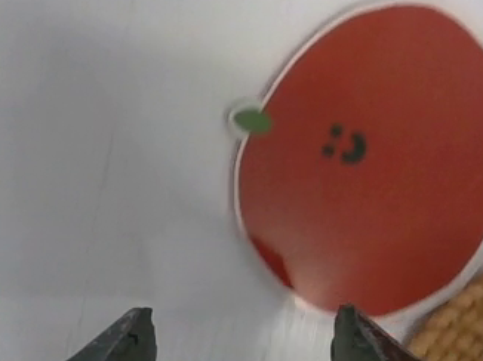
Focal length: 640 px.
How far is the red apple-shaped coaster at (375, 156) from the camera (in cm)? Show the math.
True span ~ 8.3 cm
Edge pixels: (305, 299), (455, 20)
Apparent span = sqrt((455 - 305)**2 + (299 - 20)**2) = 317 px
Distance = focal length * true span / apparent span = 640 * 8.3 / 317 = 16.8 cm
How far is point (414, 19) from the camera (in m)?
0.163
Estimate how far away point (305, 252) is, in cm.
16.6
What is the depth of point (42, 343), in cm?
15.3
